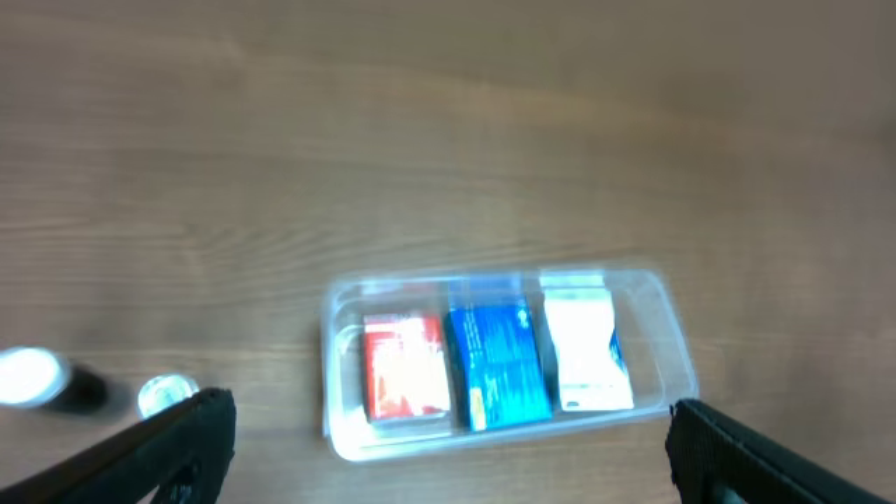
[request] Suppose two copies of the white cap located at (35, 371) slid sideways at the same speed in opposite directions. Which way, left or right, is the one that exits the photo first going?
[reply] left
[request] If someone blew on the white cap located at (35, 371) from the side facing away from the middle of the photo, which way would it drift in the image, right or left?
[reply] right
